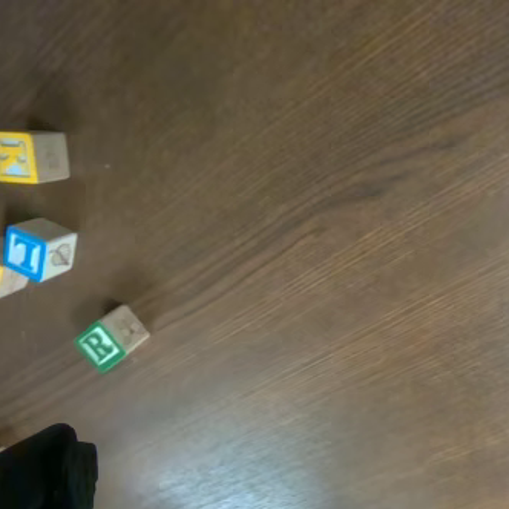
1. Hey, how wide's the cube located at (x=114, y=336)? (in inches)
About 1 in, judging by the image.
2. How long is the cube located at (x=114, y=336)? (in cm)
About 4 cm, I think.
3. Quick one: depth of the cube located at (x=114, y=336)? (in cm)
34 cm, roughly.
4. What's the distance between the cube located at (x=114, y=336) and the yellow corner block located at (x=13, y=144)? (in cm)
~14 cm
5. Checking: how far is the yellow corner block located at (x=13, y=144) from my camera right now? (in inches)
It's about 12 in away.
